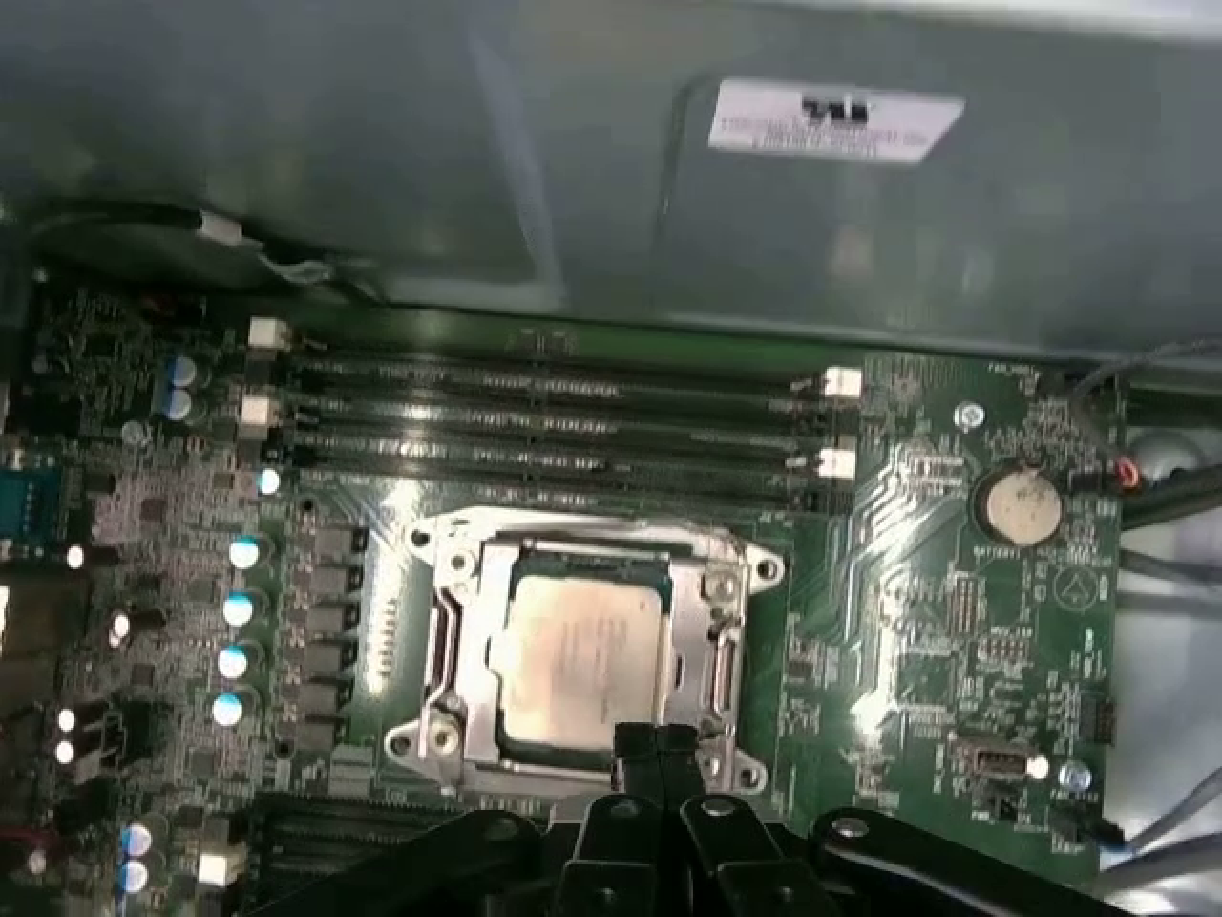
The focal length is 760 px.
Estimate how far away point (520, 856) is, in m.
0.11
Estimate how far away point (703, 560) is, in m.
0.20
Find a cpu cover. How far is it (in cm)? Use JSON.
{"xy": [447, 648], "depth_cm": 20.0}
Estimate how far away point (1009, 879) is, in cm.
9.5
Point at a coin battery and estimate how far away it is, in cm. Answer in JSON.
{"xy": [1014, 505], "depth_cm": 19.9}
